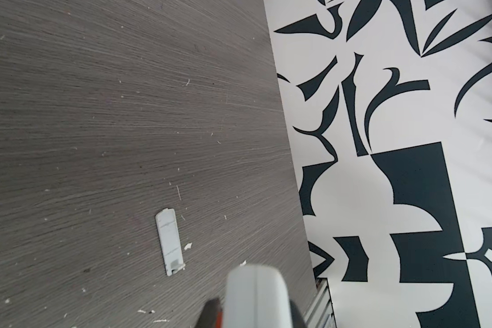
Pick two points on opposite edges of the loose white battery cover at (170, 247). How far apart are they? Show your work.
Actual span ≈ 6.3 cm
Endpoints: (163, 209), (176, 272)
Span in pixels = √((176 - 163)² + (272 - 209)²) = 64 px
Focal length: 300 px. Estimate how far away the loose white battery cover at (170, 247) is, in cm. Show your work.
Depth = focal length × actual span / span in pixels = 300 × 6.3 / 64 = 29.5 cm
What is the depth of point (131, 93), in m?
0.30
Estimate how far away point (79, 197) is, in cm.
23.8
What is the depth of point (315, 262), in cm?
72.5
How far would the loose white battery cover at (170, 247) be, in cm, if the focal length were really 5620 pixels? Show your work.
Depth = focal length × actual span / span in pixels = 5620 × 6.3 / 64 = 553.2 cm
